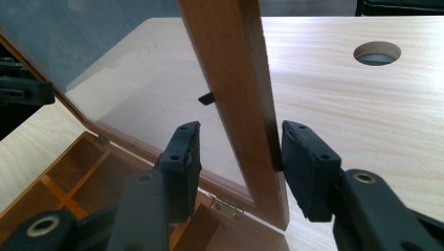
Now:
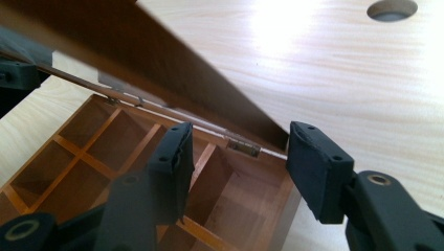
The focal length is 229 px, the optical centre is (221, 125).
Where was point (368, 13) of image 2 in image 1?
[354, 54]
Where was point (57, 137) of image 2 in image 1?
[44, 177]
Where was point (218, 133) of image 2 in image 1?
[202, 189]
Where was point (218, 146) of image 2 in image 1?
[202, 204]
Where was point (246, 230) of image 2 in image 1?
out of view
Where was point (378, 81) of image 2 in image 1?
[365, 128]
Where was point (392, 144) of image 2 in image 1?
hidden
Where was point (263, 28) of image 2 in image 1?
hidden
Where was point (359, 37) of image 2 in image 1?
[347, 79]
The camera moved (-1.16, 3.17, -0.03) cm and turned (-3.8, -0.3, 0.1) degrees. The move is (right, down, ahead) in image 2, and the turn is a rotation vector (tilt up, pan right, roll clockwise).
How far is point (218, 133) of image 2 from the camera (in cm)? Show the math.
Match in image 1: (202, 189)
Lens distortion: small
Corrected for the turn = (202, 189) rotated by (3.8, 0.3, -0.1) degrees = (204, 173)
Parallax in y = 173 - 133 = 40 px
Pixels from centre = 173 - 125 = 48 px
Depth = (focal length · move down - pixels from centre · move ahead) / parallax = (229 · 3.17 - 48 · (-0.03)) / 40 = (725.93 - (-1.44)) / 40 = 727.37 / 40 = 18.2 cm
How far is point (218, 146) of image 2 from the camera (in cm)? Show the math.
Match in image 1: (202, 204)
Lens distortion: small
Corrected for the turn = (202, 204) rotated by (3.8, 0.3, -0.1) degrees = (204, 187)
Parallax in y = 187 - 146 = 41 px
Pixels from centre = 187 - 125 = 62 px
Depth = (focal length · move down - pixels from centre · move ahead) / parallax = (229 · 3.17 - 62 · (-0.03)) / 41 = (725.93 - (-1.86)) / 41 = 727.79 / 41 = 17.8 cm
